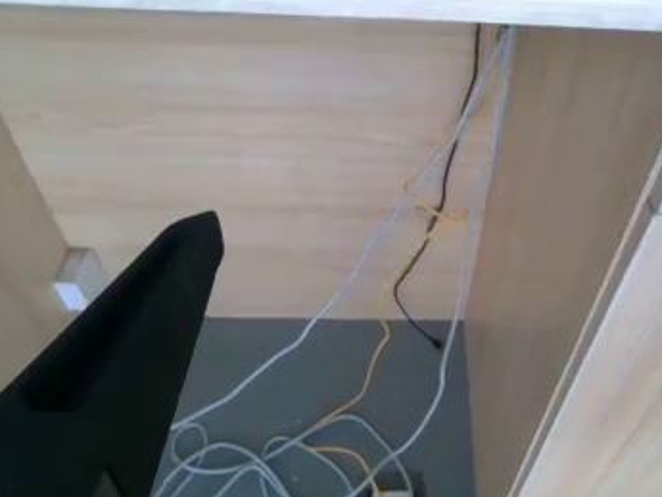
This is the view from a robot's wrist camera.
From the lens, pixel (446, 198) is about 42 in away.
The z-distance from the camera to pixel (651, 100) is 15 in.
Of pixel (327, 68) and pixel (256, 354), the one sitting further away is pixel (256, 354).
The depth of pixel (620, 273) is 17 in.
